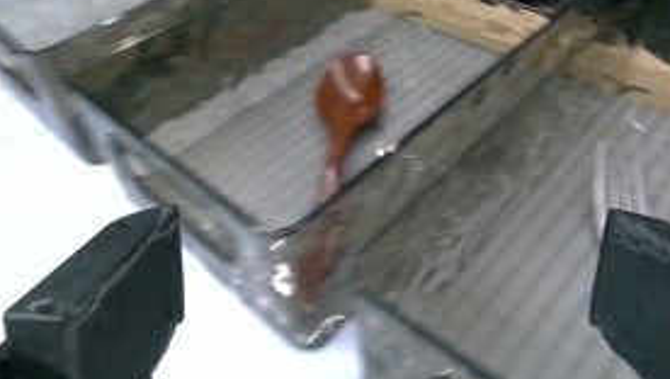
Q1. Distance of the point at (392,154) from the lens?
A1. 18.3 centimeters

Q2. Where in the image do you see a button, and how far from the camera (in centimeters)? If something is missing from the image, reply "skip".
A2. skip

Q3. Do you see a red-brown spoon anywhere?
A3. Yes

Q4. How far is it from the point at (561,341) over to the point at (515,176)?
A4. 7.7 centimeters

